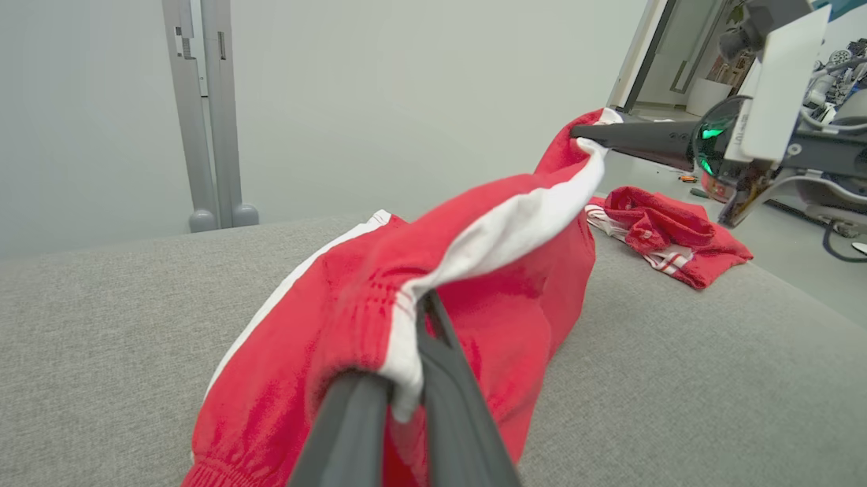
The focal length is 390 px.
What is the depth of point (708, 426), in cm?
24.2
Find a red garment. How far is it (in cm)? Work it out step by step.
Position in the image: (663, 226)
Edge pixels: (613, 191), (726, 271)
Span in the image = sqrt((726 - 613)^2 + (271 - 191)^2) = 138 px
Actual span ≈ 15.4 cm
Depth = focal length * actual span / span in the image = 390 * 15.4 / 138 = 43.5 cm
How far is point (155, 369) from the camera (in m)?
0.21
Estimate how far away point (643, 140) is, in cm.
24.3
